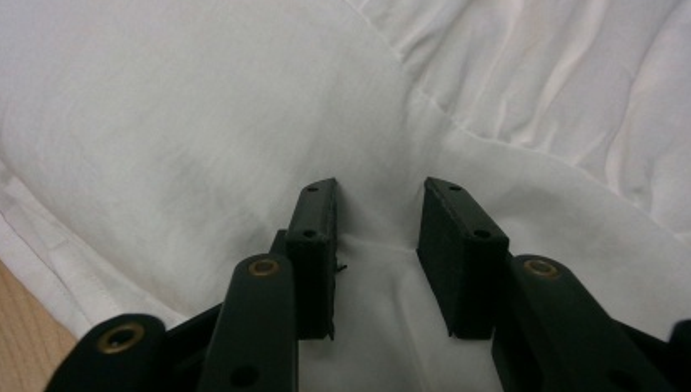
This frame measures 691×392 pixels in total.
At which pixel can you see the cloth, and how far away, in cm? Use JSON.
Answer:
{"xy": [197, 120], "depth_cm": 12.9}

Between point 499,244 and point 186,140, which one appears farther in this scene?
point 186,140

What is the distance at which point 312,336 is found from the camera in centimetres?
8.1

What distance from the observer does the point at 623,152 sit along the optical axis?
119mm

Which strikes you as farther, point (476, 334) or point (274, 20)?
point (274, 20)

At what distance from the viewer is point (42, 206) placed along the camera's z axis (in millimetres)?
140

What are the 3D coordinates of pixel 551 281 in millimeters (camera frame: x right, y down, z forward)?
(37, 15, 66)

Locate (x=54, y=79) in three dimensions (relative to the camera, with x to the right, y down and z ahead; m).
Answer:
(-0.112, -0.045, 0.138)

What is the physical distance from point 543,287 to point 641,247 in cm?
6.5

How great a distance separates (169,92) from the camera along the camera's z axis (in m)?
0.132

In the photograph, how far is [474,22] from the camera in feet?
0.430

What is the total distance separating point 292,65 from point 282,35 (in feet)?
0.046

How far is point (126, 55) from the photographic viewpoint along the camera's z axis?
0.137m

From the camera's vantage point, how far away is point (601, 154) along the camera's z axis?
0.119 meters

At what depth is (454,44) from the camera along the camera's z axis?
13.0 cm

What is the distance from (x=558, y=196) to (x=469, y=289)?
0.058 meters
